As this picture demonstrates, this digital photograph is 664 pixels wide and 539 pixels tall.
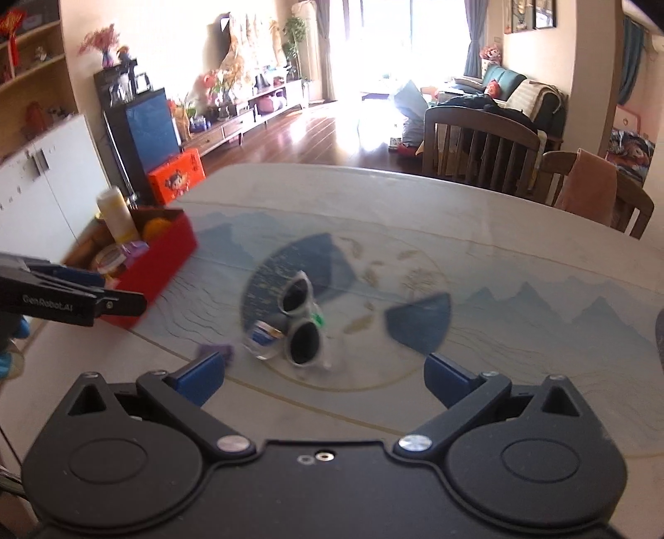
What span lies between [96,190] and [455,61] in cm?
466.4

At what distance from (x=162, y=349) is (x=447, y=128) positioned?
118.4 cm

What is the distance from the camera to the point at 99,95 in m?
1.538

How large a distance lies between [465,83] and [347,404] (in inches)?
163.92

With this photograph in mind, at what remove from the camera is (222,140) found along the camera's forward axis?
270.1 centimetres

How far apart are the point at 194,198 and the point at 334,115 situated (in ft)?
12.747

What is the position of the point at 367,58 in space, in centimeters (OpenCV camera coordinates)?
(63.3, -341.2, 374.6)

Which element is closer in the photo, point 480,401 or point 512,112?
point 480,401

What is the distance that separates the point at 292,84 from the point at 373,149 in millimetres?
1914

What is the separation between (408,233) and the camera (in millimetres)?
432

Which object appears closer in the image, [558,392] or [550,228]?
[558,392]

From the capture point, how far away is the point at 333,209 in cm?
49.1

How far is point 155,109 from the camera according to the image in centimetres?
181.2

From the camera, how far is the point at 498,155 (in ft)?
3.176

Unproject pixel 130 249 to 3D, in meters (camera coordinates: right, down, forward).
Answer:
(-0.268, -0.048, 0.363)

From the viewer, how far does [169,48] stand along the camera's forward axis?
197.2 cm

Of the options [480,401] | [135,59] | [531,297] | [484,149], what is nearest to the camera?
[480,401]

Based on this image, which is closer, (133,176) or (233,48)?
(133,176)

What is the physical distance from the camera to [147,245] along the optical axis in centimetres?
38.0

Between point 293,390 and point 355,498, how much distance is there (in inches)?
9.57

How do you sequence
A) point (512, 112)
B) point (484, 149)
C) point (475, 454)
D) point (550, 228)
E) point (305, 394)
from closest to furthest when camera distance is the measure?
point (475, 454)
point (305, 394)
point (550, 228)
point (484, 149)
point (512, 112)

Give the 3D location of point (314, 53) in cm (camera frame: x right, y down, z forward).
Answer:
(-15.5, -341.9, 365.0)

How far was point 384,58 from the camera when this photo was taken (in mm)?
3674
